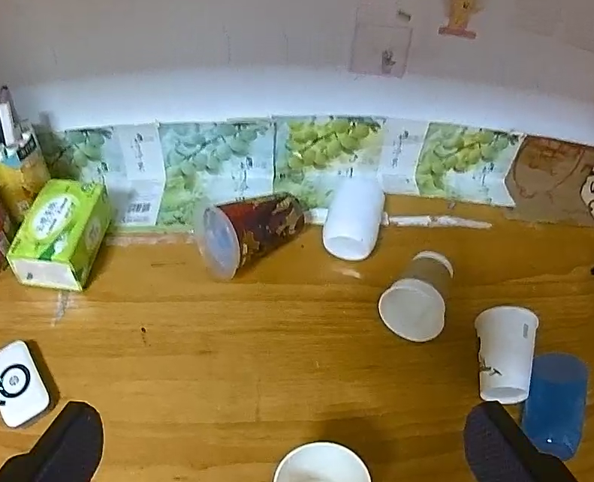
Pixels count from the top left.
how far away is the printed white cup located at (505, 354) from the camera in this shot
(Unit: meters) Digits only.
0.414
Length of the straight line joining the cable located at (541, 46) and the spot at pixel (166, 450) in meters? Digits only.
Cable not found
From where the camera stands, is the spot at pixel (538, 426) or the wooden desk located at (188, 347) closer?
spot at pixel (538, 426)
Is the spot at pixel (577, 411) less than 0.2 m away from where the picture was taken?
No
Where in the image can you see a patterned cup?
(251, 235)
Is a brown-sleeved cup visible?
Yes
